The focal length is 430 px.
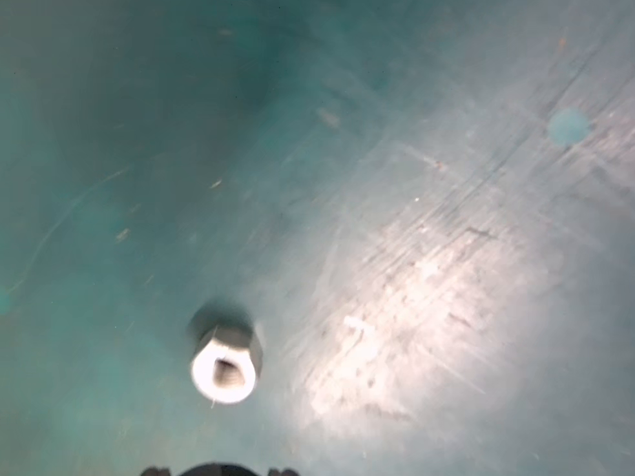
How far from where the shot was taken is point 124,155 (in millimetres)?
133

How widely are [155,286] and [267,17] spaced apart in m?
0.092

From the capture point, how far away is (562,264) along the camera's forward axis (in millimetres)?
150

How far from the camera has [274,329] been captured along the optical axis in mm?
160

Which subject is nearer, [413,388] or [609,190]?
[609,190]

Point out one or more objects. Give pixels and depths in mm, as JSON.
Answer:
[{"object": "lone silver nut", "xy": [225, 363], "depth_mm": 161}]

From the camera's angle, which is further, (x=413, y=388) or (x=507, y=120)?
(x=413, y=388)

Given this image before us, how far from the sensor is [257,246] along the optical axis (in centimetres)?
14.7

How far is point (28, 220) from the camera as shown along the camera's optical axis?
0.463 feet

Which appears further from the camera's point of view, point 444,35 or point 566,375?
point 566,375

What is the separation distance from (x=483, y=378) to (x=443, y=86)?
0.094m

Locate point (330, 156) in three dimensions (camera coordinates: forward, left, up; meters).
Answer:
(0.136, -0.002, 0.022)

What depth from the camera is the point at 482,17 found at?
0.123 metres

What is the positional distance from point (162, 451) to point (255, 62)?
0.162 m

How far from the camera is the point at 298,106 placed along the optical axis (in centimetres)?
12.9

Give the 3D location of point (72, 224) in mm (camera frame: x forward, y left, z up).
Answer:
(142, 89, 5)

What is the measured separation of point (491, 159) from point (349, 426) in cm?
10.4

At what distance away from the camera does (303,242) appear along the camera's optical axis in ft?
0.480
